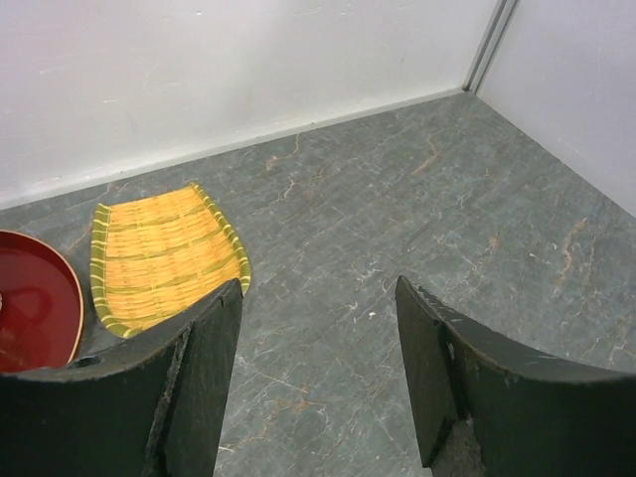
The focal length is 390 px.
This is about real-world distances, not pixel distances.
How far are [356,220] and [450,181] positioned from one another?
0.193 metres

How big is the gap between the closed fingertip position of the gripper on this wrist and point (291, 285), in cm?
34.2

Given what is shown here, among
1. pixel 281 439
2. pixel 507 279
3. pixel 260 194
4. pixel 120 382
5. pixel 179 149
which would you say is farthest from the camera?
pixel 179 149

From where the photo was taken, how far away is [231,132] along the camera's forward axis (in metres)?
0.650

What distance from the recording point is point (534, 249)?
0.570 meters

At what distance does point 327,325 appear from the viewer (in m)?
0.459

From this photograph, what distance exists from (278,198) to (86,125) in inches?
10.95

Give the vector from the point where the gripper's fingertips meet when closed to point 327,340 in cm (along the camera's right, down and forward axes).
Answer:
(0.6, 9.7, 29.8)

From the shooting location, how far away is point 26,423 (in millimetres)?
46

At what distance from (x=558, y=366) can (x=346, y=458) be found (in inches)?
14.08

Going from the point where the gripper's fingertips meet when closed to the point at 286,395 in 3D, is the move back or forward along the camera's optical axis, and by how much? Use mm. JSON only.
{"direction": "forward", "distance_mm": 255}

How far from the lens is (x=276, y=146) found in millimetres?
652

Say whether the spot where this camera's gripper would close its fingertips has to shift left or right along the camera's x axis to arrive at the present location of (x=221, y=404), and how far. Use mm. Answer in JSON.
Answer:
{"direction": "left", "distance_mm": 30}

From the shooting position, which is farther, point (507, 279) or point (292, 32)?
point (292, 32)

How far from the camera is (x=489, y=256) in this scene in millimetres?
552

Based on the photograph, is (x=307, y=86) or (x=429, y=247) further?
(x=307, y=86)

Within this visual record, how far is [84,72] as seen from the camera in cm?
48.0

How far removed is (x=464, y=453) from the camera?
3.15 inches

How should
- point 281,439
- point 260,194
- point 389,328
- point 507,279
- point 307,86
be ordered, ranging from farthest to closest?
1. point 307,86
2. point 260,194
3. point 507,279
4. point 389,328
5. point 281,439

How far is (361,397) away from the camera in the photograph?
1.349 feet

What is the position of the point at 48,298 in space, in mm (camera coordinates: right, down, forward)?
(-311, 66, 435)

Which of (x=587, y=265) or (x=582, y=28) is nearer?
(x=587, y=265)

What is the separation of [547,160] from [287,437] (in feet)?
2.140

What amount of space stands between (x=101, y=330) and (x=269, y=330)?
0.183 meters

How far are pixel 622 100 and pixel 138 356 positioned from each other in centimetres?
81.1

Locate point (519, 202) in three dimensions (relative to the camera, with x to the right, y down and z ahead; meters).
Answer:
(0.319, -0.061, 0.632)

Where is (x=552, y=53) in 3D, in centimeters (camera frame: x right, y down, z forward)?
(42.0, -34.4, 70.9)
